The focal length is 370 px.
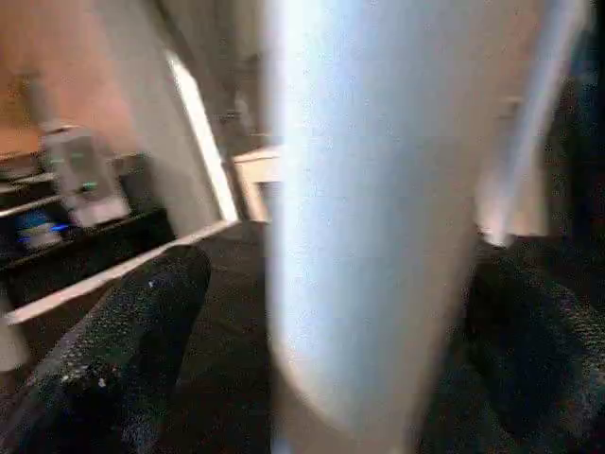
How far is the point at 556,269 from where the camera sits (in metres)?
0.42

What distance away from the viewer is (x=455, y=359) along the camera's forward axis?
32.4cm

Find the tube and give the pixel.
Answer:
[369,208]

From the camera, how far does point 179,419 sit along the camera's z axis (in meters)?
0.34
